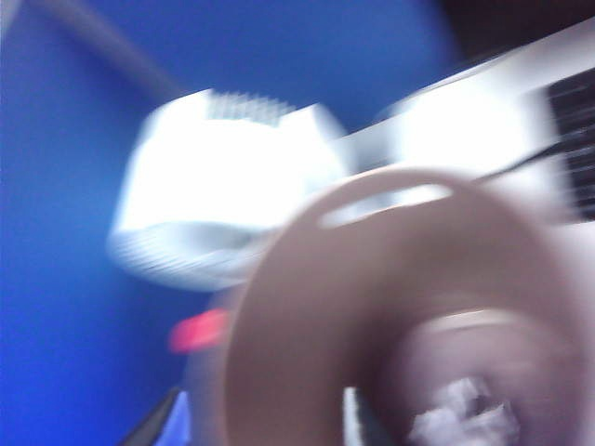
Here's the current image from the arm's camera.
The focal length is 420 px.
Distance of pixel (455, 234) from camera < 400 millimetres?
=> Yes
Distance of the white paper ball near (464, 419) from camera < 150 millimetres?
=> No
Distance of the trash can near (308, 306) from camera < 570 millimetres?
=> Yes
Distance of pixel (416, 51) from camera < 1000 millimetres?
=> Yes
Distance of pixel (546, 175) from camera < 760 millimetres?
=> Yes
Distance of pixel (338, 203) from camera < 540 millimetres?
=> Yes
